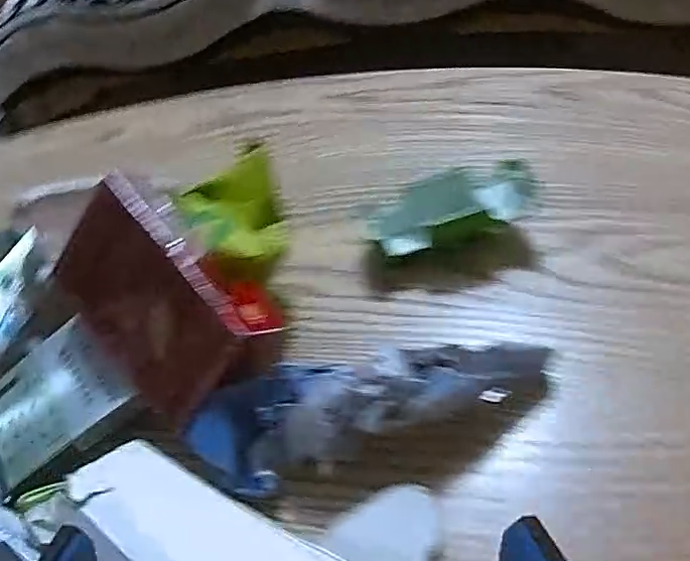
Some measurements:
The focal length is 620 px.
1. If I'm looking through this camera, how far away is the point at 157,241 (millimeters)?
208
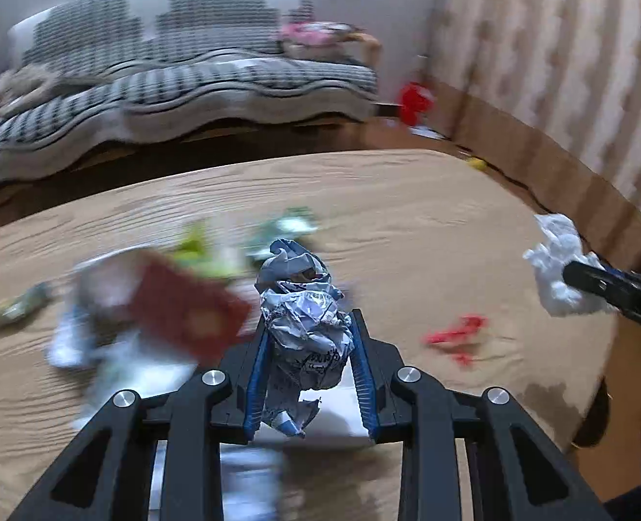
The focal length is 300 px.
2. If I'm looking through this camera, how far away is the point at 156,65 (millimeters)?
954
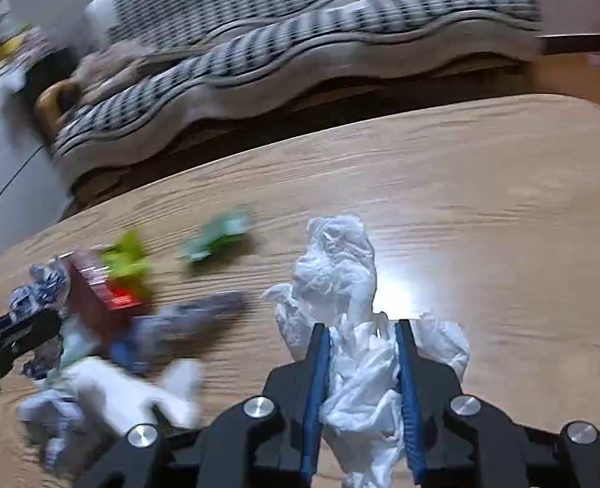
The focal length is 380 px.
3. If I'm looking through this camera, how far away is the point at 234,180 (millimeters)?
472
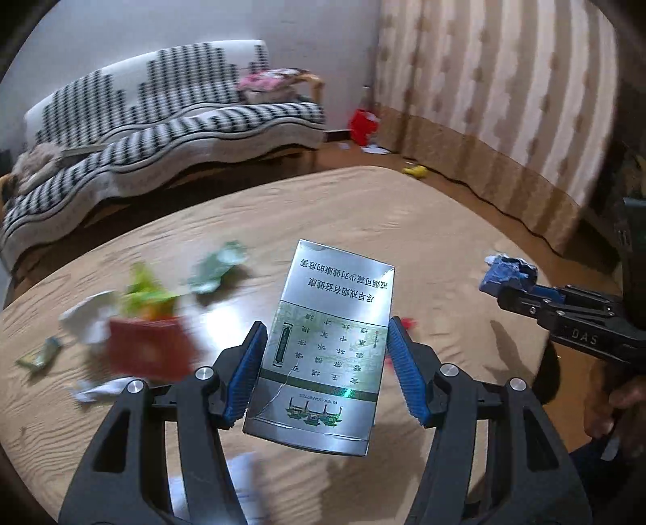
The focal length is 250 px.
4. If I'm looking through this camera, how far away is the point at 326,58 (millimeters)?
1567
